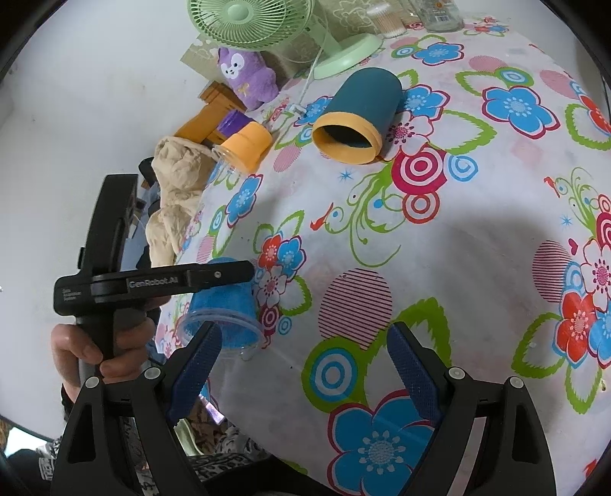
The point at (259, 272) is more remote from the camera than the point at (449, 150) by 10 centimetres.
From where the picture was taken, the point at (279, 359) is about 19 centimetres away.
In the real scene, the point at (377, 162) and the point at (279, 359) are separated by 20 centimetres, point to point.
